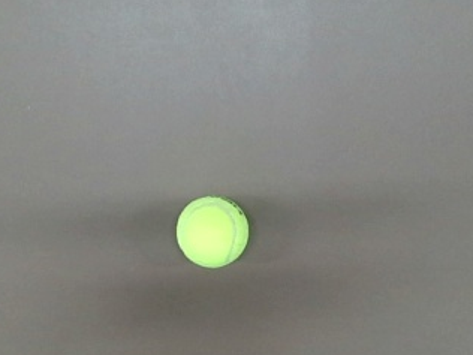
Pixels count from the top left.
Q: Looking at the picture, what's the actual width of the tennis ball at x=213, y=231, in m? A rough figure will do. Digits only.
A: 0.06
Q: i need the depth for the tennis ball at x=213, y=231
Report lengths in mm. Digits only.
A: 486
